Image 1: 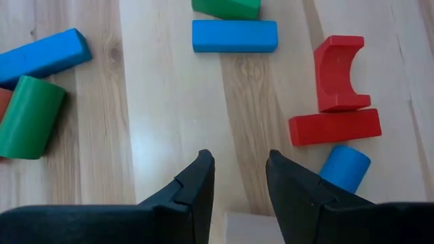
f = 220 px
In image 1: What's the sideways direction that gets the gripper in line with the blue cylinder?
Right

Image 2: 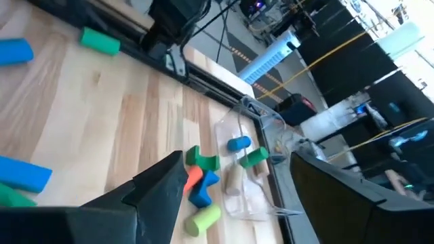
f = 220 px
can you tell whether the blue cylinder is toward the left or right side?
Left

